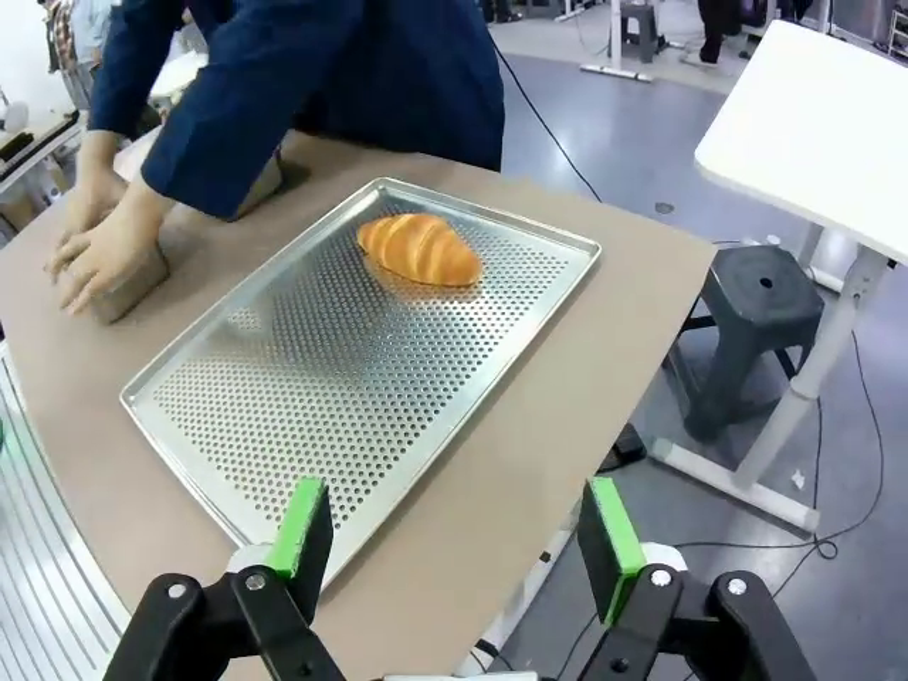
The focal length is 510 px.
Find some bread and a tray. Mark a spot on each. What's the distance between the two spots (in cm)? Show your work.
Bread: pixel (417, 247), depth ≈ 46.7 cm
Tray: pixel (335, 369), depth ≈ 43.6 cm
Gap across the image ≈ 13.1 cm
Depth gap = 46.7 - 43.6 = 3.1 cm
Total distance = √(gap across the image² + depth gap²) = √(13.1² + 3.1²) = 13.5 cm
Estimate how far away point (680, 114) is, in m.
2.507
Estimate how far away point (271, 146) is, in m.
0.460
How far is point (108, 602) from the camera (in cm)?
44.1
